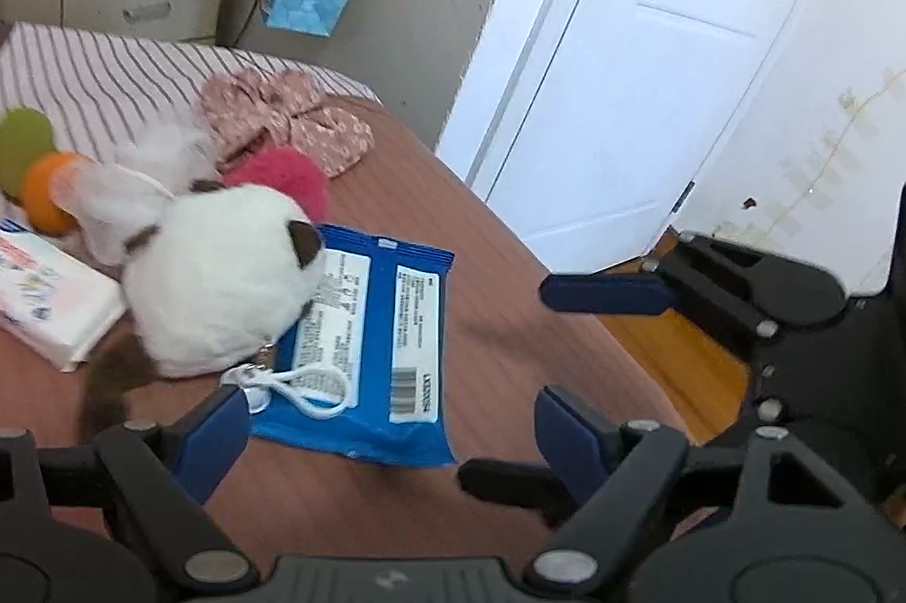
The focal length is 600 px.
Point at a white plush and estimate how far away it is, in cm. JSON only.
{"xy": [219, 284], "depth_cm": 21.1}
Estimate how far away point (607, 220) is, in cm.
126.7
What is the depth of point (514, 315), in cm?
32.8
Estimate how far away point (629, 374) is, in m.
0.32
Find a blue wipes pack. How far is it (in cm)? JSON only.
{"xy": [361, 367], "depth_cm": 25.3}
